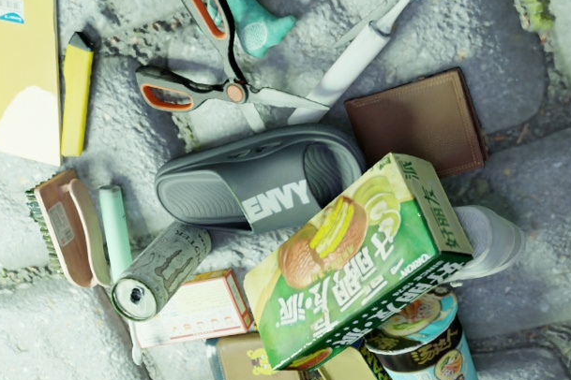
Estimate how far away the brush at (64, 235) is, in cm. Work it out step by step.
Opposite edges: (60, 172), (107, 287)
True size parallel to the image plane ≈ 15.0 cm
Apparent size = √((107 − 60)² + (287 − 172)²) = 124 px
Focal length ≈ 860 px
Distance = focal length × true size / apparent size = 860 × 15.0 / 124 = 104.0 cm
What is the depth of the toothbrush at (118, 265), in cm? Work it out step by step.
Opposite edges: (107, 185), (138, 365)
True size parallel to the image plane ≈ 21.9 cm
Apparent size = √((138 − 107)² + (365 − 185)²) = 183 px
Distance = focal length × true size / apparent size = 860 × 21.9 / 183 = 102.9 cm
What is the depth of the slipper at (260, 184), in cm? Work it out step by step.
Opposite edges: (168, 212), (362, 154)
True size parallel to the image plane ≈ 21.1 cm
Apparent size = √((362 − 168)² + (212 − 154)²) = 202 px
Distance = focal length × true size / apparent size = 860 × 21.1 / 202 = 89.8 cm
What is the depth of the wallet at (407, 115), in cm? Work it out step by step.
Opposite edges: (360, 148), (476, 114)
True size parallel to the image plane ≈ 12.0 cm
Apparent size = √((476 − 360)² + (148 − 114)²) = 121 px
Distance = focal length × true size / apparent size = 860 × 12.0 / 121 = 85.3 cm
